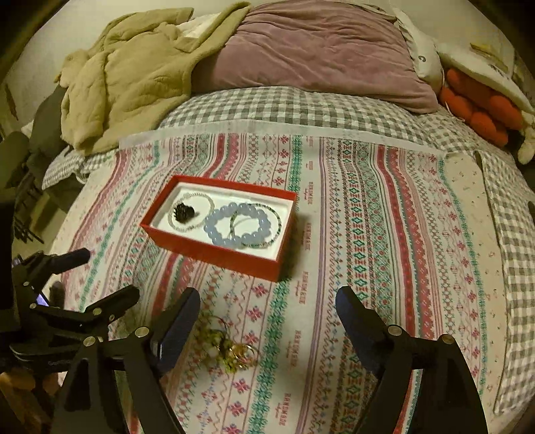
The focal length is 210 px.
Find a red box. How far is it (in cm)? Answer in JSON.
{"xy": [266, 268], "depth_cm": 21.0}
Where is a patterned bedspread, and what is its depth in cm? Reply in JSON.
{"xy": [383, 225], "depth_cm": 25.9}
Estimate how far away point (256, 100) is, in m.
0.407
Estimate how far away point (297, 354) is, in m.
0.187
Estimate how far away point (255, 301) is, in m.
0.222
